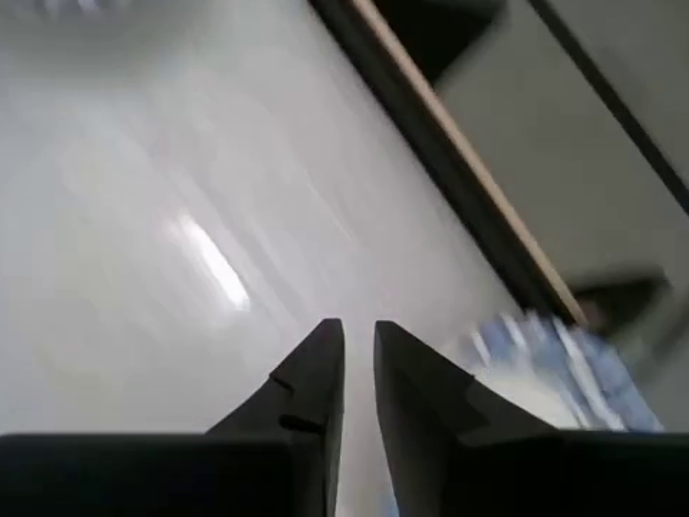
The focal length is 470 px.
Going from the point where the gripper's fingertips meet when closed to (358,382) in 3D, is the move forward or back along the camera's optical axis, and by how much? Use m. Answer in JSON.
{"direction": "forward", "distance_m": 0.171}

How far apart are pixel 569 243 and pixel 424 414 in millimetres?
1445

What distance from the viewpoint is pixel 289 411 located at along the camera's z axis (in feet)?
0.203

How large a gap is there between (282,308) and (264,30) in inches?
7.44

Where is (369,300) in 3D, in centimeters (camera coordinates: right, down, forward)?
(1.5, 2.7, 29.4)

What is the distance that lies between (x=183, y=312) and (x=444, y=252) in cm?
17.3

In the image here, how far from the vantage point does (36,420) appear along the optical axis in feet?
0.738

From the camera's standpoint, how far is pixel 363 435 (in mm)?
275

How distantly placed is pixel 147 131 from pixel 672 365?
159.3 centimetres

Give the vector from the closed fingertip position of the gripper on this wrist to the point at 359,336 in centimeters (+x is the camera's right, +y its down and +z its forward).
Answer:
(0.6, 3.0, 17.7)

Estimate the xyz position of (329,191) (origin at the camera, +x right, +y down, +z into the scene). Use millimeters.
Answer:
(-10, -43, 300)

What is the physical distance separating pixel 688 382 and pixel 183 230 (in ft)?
5.285

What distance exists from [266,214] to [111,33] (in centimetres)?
15.0

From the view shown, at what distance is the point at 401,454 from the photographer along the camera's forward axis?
0.279ft

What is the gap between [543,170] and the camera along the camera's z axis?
1.398 metres

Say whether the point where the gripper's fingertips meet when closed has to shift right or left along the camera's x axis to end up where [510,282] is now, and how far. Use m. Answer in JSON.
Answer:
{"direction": "right", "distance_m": 0.110}

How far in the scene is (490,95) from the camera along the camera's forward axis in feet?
4.585

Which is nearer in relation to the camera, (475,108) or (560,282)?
(560,282)

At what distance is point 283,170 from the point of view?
29.4cm

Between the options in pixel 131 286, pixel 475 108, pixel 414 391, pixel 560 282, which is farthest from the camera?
pixel 475 108

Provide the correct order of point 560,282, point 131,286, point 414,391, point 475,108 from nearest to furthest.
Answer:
point 414,391 < point 131,286 < point 560,282 < point 475,108

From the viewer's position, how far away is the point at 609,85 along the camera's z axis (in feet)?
5.110

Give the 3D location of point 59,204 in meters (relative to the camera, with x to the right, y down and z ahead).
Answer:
(-0.161, -0.031, 0.249)

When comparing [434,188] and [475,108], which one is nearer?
[434,188]

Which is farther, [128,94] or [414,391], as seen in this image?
[128,94]

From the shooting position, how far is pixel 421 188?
32.1 centimetres

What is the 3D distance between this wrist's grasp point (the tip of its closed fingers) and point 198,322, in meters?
0.174
